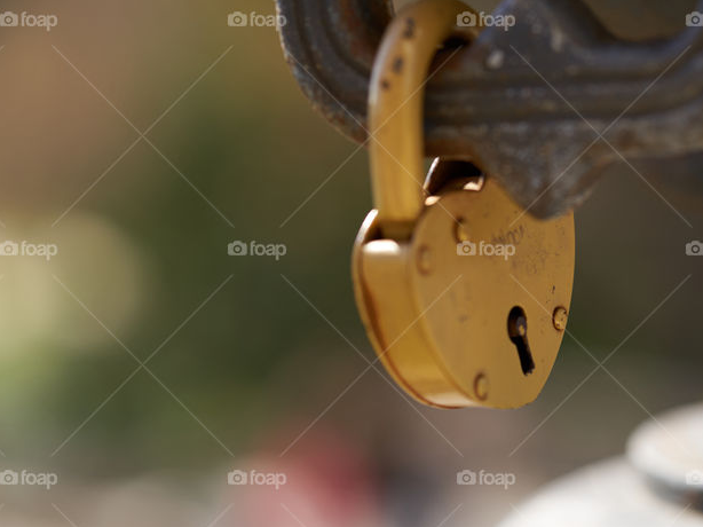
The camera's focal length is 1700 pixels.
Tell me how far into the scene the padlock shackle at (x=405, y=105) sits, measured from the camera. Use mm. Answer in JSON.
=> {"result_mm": 314}
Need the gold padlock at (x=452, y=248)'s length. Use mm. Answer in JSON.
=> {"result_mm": 75}
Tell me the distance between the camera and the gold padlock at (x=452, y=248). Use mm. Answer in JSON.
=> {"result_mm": 322}
